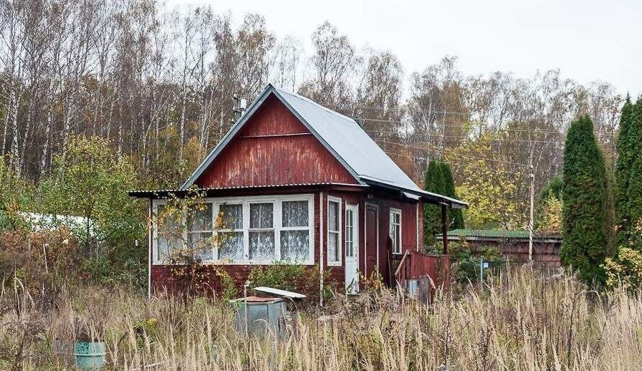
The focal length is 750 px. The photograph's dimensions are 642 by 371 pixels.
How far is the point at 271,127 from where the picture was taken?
57.7 ft

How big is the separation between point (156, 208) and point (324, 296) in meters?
4.43

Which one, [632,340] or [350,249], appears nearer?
[632,340]

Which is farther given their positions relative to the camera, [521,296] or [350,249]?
[350,249]

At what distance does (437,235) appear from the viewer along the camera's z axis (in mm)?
26654

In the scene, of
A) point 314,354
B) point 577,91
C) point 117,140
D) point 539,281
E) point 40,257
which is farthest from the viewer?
point 577,91

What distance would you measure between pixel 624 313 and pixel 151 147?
27546 millimetres

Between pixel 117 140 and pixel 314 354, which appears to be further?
pixel 117 140

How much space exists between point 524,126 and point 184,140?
65.6 ft

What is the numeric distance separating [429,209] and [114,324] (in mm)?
19150

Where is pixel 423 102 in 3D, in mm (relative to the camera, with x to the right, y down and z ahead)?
(6223, -5089, 45732)

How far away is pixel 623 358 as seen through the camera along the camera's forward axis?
592cm

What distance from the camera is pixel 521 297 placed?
8413 mm

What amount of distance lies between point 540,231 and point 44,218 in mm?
17828

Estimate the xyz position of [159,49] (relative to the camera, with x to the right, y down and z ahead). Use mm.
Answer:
(-7503, -6305, 34900)

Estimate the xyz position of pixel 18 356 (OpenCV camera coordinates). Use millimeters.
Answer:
(-2516, 1424, 6276)

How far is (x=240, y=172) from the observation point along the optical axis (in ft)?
58.1

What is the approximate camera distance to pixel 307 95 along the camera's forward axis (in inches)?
1526

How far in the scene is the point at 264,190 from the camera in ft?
51.0

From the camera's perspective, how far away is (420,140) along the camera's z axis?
45428mm

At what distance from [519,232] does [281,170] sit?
47.4ft

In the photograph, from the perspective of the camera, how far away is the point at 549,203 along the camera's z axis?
93.7 ft

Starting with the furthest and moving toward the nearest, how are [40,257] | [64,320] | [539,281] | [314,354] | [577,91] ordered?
[577,91], [40,257], [539,281], [64,320], [314,354]
